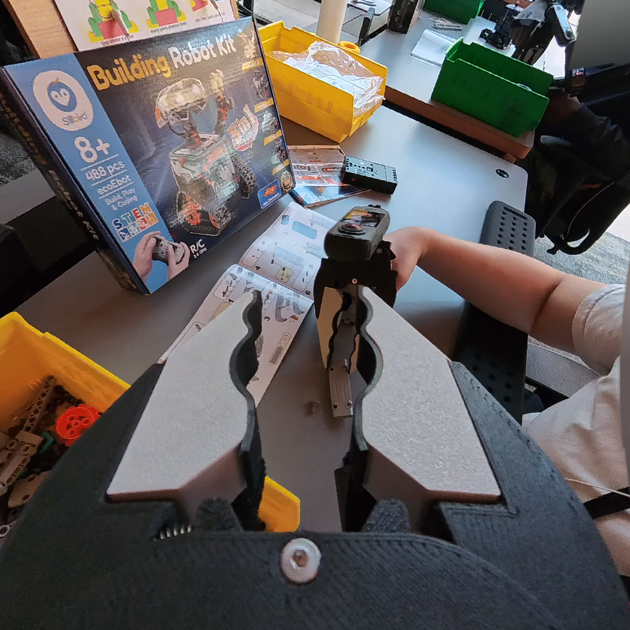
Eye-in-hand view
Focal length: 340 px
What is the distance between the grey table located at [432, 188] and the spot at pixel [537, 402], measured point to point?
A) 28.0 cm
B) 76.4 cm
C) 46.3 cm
C) 46.3 cm

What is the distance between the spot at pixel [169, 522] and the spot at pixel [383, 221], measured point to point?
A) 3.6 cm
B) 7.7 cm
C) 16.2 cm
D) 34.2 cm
D) 34.2 cm

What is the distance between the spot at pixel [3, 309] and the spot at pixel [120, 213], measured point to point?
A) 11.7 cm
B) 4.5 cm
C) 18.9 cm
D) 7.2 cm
C) 18.9 cm

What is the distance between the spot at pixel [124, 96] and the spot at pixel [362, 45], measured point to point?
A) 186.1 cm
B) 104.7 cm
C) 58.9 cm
B) 104.7 cm

